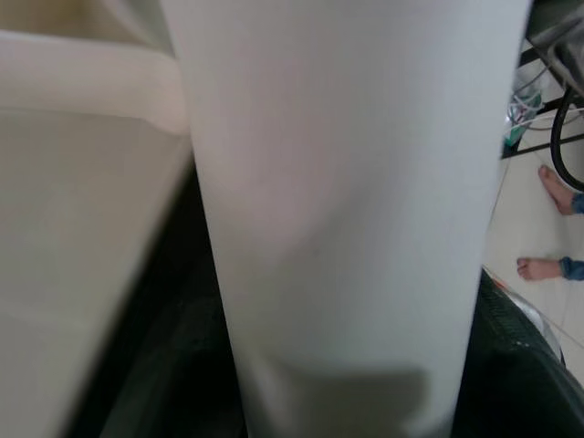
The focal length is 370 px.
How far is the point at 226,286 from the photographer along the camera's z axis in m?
0.06

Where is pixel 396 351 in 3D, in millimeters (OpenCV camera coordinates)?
(15, 19, 54)

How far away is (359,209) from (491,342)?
0.03 metres

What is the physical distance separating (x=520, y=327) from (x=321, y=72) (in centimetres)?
5.0

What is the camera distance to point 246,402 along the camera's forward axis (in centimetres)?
6.2

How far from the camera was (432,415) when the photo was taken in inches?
2.33

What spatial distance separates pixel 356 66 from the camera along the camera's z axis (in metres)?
0.04

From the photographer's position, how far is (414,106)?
0.05 metres

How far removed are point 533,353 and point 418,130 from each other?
0.123 ft

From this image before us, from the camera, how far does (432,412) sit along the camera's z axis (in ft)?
0.19

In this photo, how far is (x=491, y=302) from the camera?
0.205ft

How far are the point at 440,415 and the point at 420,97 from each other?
50 millimetres

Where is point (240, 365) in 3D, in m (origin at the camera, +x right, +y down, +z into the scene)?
(-0.009, 0.023, 0.059)

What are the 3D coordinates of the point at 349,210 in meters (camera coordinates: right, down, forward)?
(0.007, -0.001, 0.051)

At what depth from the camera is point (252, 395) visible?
0.197ft

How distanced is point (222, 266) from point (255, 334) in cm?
1.1

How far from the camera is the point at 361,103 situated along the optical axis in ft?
0.15
